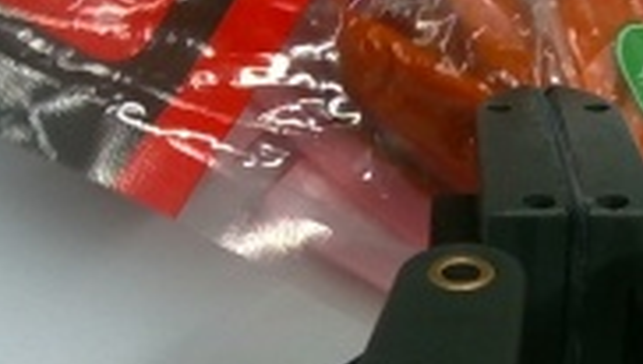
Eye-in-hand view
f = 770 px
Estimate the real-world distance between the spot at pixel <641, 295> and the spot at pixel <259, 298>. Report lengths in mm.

57

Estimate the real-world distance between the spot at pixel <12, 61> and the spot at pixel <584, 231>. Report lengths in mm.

68

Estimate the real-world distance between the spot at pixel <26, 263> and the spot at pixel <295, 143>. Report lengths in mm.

41

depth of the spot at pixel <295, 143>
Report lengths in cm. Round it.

10

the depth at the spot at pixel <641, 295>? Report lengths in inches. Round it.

3

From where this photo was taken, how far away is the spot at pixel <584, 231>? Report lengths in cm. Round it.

8

